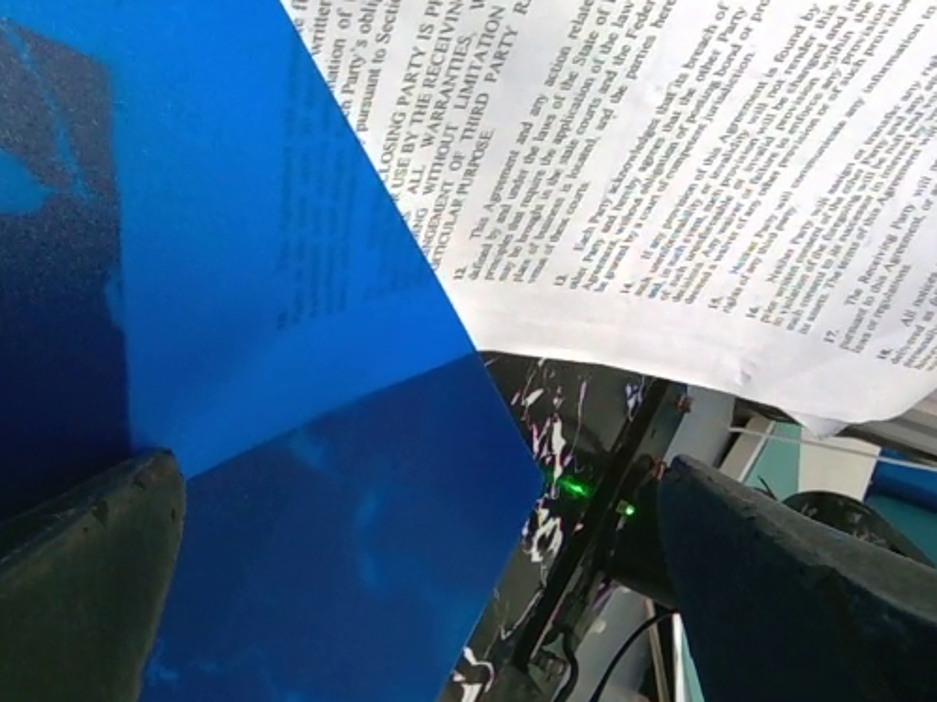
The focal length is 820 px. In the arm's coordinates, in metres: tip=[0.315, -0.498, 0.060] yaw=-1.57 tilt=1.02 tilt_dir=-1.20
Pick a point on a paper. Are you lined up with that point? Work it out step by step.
Paper: at (772, 136)
Spot straight below the gripper: (264, 393)
Error right in the picture ≈ 0.115 m
Error up in the picture ≈ 0.036 m
Picture right, in the arm's axes = (cos(yaw), sin(yaw)) = (cos(-1.57), sin(-1.57)) = (0.001, -1.000)
Picture up, in the arm's axes = (-sin(yaw), cos(yaw)) = (1.000, 0.001)
Move = error right * picture right + error up * picture up = 0.115 * (0.001, -1.000) + 0.036 * (1.000, 0.001) = (0.036, -0.115) m
New position = tip + move = (0.315, -0.498) + (0.036, -0.115) = (0.351, -0.613) m
Length of the move = sqrt(0.036^2 + (-0.115)^2) = 0.121 m
Lined up (within 0.02 m)? 0.121 >= 0.02, so no
